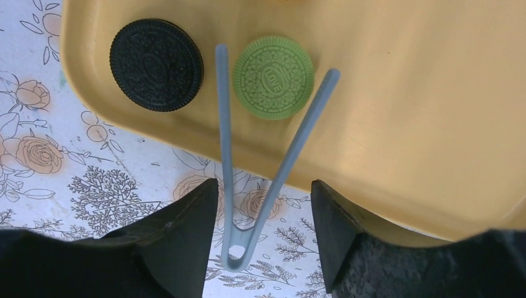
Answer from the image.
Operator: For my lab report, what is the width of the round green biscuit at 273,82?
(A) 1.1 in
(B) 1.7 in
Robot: B
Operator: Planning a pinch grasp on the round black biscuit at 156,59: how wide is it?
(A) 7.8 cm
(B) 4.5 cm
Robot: B
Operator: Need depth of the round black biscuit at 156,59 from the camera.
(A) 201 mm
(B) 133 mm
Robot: B
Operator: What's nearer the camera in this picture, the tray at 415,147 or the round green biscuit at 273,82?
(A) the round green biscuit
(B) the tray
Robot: A
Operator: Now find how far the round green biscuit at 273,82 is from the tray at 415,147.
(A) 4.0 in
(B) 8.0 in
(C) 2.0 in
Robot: A
